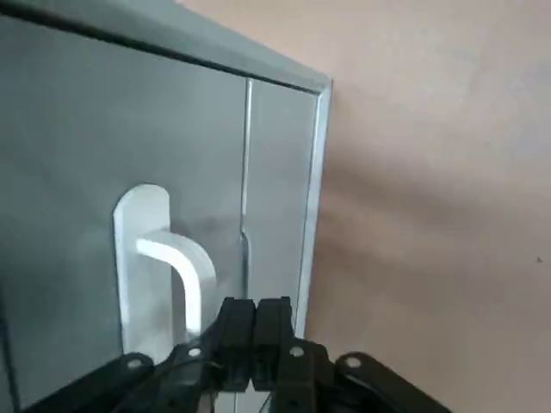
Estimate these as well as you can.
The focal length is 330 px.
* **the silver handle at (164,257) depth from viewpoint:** 13.2 cm.
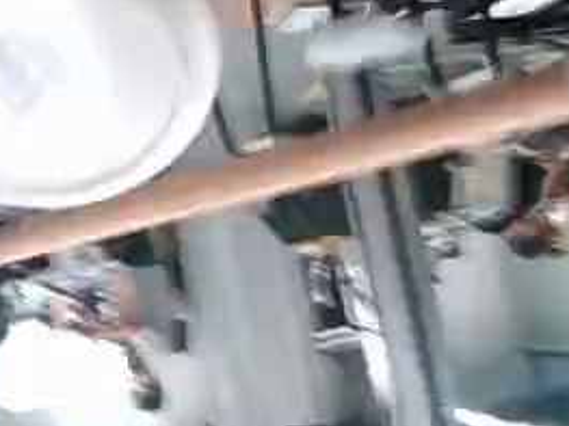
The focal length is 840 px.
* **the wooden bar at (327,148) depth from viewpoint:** 23.9 cm.
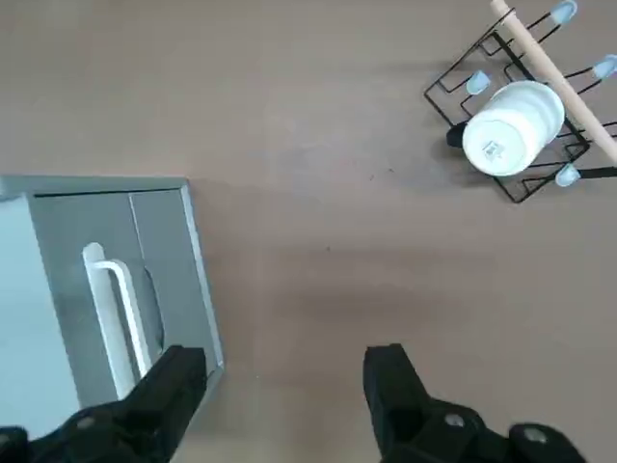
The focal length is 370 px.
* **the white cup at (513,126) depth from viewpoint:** 42.0 cm.
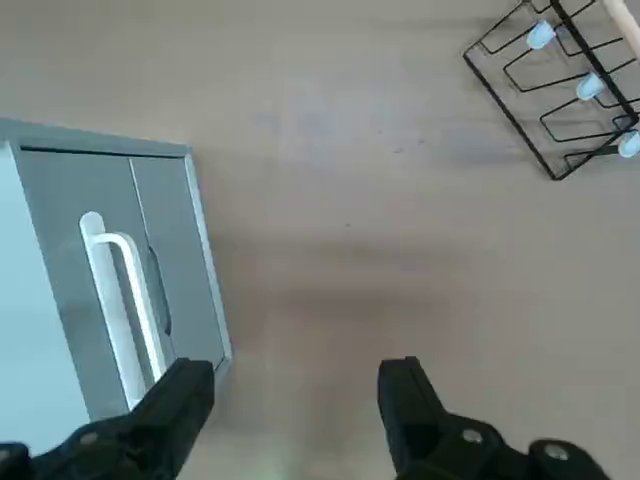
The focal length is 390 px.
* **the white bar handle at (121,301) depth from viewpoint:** 36.0 cm.
